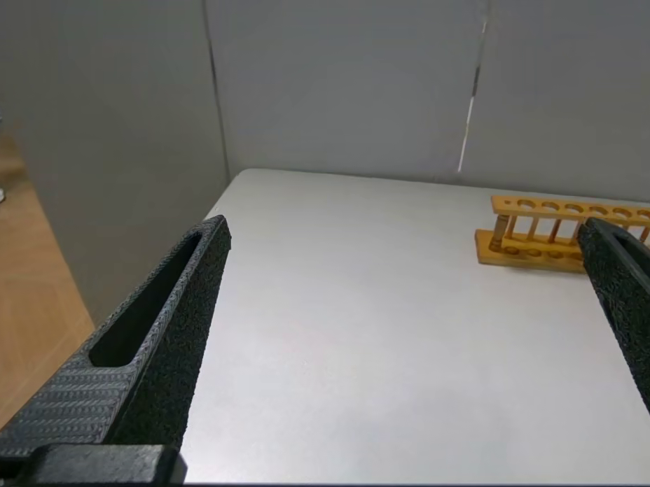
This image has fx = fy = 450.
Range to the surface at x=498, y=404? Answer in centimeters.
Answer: 40.6 cm.
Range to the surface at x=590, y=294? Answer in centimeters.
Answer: 51.1 cm.
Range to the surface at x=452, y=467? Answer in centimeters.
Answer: 36.2 cm.
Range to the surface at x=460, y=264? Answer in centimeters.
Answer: 56.6 cm.
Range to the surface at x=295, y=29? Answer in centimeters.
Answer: 66.5 cm.
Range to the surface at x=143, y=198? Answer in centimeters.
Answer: 91.1 cm.
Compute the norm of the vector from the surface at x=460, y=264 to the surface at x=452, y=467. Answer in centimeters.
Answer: 26.6 cm.
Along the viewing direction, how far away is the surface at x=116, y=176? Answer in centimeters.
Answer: 88.8 cm.
